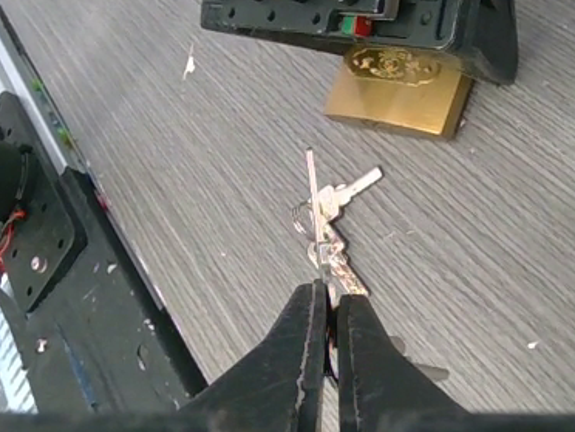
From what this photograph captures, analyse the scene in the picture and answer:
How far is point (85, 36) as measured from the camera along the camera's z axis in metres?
0.51

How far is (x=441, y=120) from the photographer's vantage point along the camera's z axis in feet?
0.87

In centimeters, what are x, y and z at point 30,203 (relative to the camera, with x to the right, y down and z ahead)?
(-17.6, -0.8, 47.6)

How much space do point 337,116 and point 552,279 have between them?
12.6cm

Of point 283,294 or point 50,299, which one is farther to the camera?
point 50,299

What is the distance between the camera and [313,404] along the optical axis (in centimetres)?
8.5

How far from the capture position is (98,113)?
469mm

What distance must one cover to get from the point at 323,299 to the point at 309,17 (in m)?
0.11

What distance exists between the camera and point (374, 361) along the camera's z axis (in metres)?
0.10

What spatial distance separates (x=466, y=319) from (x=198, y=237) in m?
0.16

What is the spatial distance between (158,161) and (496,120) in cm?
21.5

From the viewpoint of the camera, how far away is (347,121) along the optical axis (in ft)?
1.01

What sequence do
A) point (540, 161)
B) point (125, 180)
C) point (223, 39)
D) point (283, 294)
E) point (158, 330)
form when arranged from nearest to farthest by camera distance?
point (540, 161) < point (283, 294) < point (158, 330) < point (223, 39) < point (125, 180)

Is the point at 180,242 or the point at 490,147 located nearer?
the point at 490,147

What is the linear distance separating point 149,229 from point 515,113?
0.732 ft

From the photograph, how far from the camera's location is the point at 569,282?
8.87 inches

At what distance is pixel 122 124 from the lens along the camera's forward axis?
445mm

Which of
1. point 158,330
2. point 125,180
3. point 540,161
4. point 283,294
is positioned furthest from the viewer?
point 125,180

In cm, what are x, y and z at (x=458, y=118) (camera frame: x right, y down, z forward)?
(7.1, -4.0, 27.3)

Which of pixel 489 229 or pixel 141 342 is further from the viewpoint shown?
pixel 141 342

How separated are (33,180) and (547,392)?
0.38 m

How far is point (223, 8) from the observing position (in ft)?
0.79

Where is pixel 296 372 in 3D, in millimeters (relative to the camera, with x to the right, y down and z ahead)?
(1, 22, 95)
